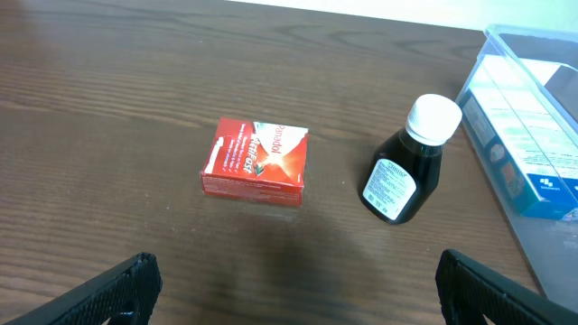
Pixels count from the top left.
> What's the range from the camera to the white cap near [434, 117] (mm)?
183 mm
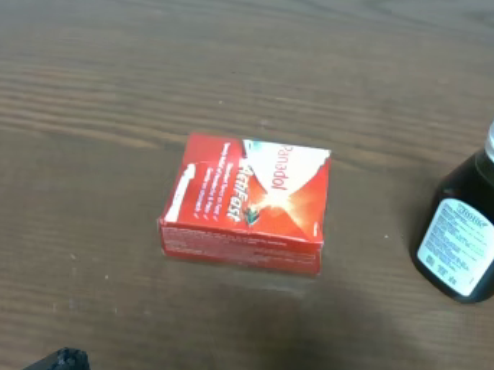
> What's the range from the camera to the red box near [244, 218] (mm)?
242 mm
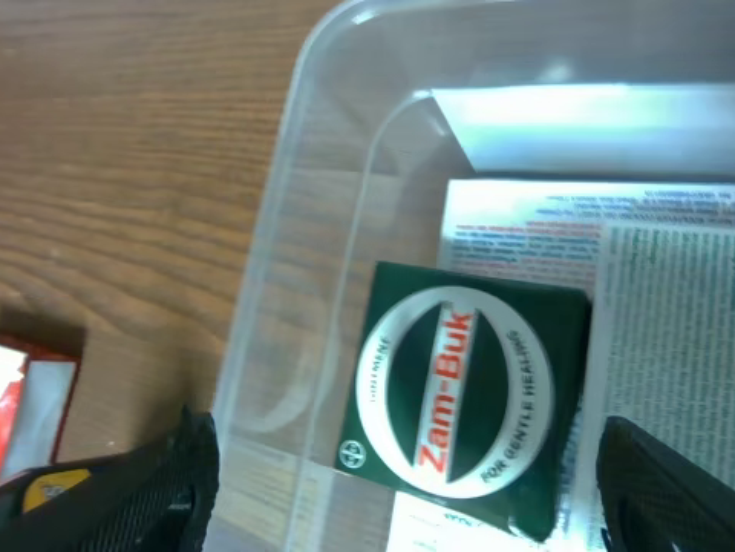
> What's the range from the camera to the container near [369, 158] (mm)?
141 mm
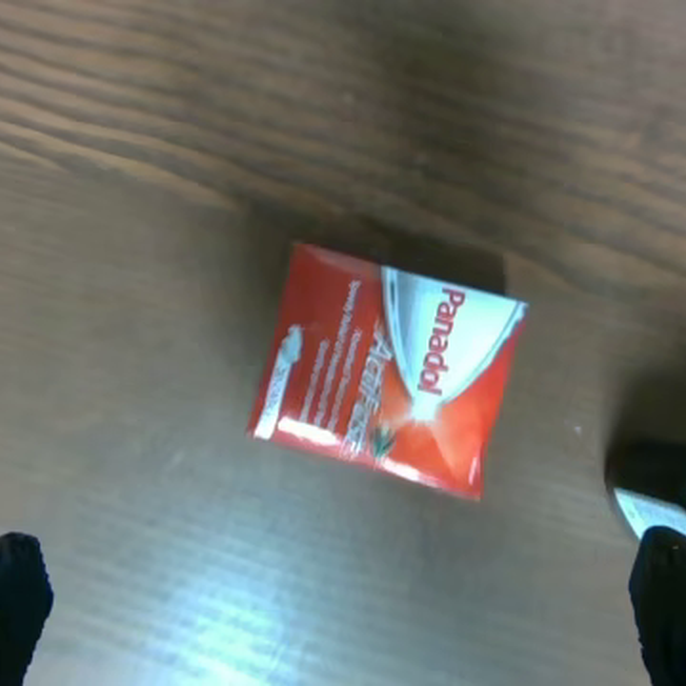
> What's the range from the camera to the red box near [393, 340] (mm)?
215 mm
